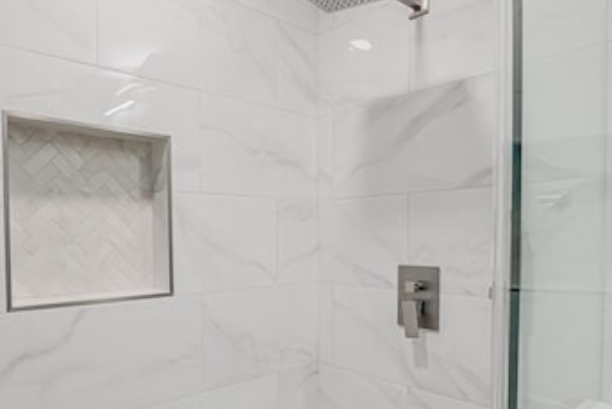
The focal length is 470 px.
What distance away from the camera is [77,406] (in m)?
1.03

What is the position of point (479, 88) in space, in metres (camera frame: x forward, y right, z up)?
(1.35, 0.45, 0.30)

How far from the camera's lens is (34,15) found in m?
1.05

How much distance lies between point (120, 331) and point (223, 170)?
1.81 ft

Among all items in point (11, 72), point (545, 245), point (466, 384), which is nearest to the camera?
point (545, 245)

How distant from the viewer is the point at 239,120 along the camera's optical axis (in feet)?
4.83

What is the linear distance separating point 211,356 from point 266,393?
10.7 inches

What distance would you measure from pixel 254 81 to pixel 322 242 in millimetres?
591

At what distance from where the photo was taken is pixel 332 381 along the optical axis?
5.30 feet

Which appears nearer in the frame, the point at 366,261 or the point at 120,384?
the point at 120,384

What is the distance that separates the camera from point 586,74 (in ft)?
3.17

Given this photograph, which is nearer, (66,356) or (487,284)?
(66,356)

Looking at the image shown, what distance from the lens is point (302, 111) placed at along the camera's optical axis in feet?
5.53

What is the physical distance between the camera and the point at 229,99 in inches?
57.0

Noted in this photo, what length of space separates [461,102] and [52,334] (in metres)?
1.21

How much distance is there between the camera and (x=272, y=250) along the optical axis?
1531 mm

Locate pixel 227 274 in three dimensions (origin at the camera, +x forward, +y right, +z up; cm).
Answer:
(139, -24, -22)

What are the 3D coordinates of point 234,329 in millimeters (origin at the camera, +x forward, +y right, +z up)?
(1399, -224, -388)

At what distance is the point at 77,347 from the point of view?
1.05 meters

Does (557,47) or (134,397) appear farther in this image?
(134,397)

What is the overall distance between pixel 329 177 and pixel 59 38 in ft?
3.04

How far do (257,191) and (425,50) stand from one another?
0.64 meters

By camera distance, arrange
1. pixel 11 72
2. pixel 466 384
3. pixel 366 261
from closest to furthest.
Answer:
pixel 11 72 → pixel 466 384 → pixel 366 261
